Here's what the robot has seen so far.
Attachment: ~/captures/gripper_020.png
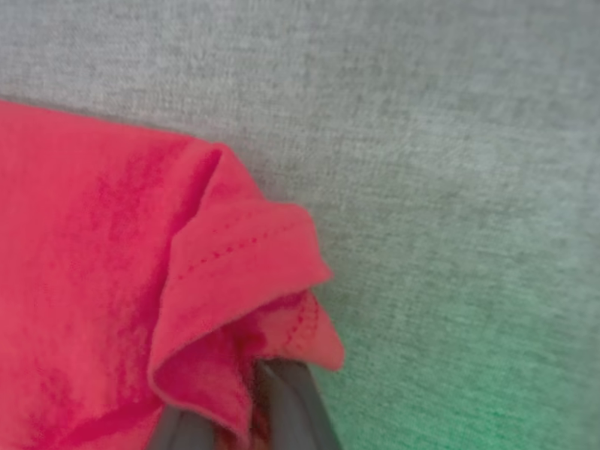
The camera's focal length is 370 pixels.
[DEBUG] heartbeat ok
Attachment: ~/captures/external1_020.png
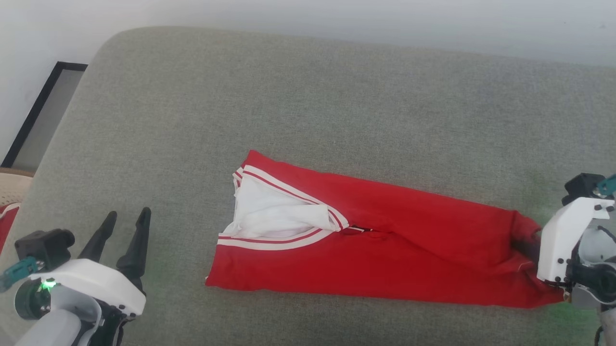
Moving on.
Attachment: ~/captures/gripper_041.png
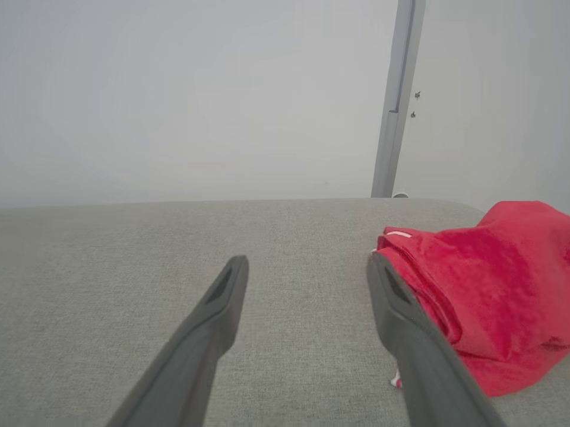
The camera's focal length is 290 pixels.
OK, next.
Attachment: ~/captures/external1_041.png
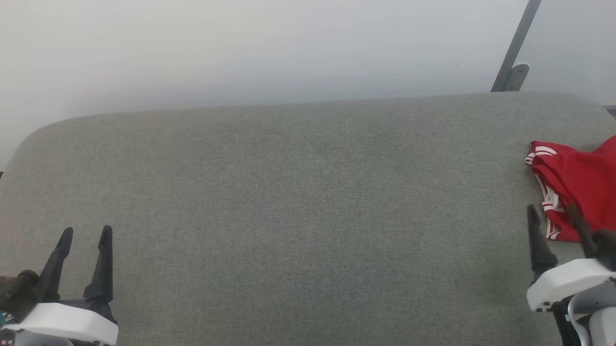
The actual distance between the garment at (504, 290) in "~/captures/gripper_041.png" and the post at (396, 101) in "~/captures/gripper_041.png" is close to 49.8cm.
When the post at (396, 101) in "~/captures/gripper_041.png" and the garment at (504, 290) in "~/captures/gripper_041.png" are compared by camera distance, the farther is the post.
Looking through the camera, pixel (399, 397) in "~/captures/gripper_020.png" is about 9.0cm away.
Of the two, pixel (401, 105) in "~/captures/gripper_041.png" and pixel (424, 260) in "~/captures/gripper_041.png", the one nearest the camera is pixel (424, 260) in "~/captures/gripper_041.png".
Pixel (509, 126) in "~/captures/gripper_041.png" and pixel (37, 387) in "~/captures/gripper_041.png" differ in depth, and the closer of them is pixel (37, 387) in "~/captures/gripper_041.png".
